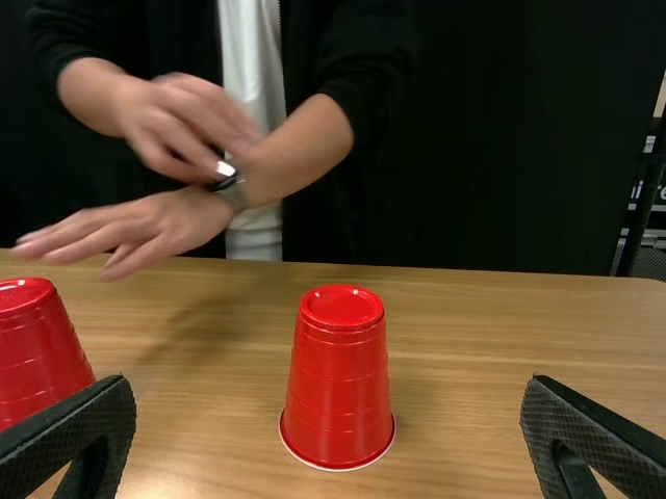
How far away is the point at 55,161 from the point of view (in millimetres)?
757

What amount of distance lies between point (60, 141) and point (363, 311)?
2.406 feet

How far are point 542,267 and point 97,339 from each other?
0.961 m

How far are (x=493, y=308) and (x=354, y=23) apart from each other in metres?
0.408

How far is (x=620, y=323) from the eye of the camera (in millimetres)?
489

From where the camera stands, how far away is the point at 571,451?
76 millimetres

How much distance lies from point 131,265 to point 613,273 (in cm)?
127.4

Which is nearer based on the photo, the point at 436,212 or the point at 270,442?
the point at 270,442

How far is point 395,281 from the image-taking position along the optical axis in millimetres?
593

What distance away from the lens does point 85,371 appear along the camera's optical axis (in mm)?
339

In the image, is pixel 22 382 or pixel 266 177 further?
pixel 266 177

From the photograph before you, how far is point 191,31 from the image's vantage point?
553 mm

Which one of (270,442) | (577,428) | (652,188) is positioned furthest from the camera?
(652,188)

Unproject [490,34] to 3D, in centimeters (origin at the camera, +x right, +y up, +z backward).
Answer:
(32.4, 42.8, -78.8)

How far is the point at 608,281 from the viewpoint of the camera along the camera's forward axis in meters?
0.602

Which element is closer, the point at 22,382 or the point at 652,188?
the point at 22,382

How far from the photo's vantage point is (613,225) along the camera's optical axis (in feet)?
3.173

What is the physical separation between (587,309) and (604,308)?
0.89 inches

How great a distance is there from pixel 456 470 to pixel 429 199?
2.202 ft

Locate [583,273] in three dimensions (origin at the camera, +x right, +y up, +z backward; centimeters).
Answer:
(65.8, -5.8, -102.4)

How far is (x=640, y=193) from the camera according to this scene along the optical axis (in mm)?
1039

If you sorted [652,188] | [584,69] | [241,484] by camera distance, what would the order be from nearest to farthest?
1. [241,484]
2. [584,69]
3. [652,188]

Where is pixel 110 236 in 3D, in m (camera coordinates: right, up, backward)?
(-0.188, 0.013, -0.350)
